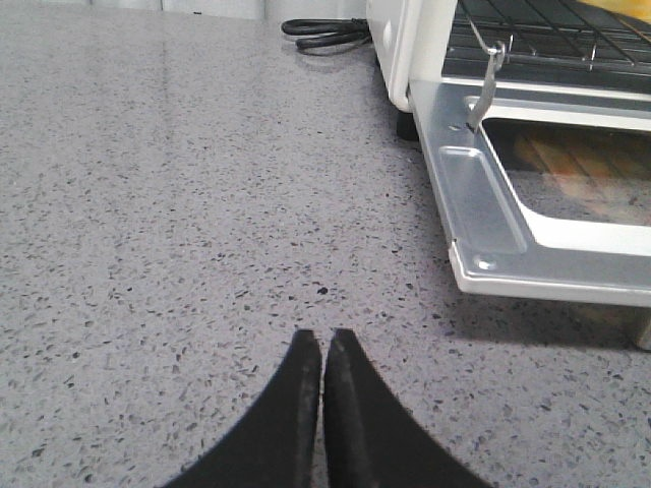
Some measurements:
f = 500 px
Of the spot at pixel <618, 329> and the spot at pixel <148, 162>, which one is farther from the camera?
[A] the spot at pixel <148, 162>
[B] the spot at pixel <618, 329>
A
Of the open oven door at <529, 214> and the spot at pixel <22, 167>, which one is farther from the camera?
[A] the spot at pixel <22, 167>
[B] the open oven door at <529, 214>
A
Of the spot at pixel <100, 432> and the spot at pixel <284, 360>, which one is farther from the camera?
[A] the spot at pixel <100, 432>
[B] the spot at pixel <284, 360>
A
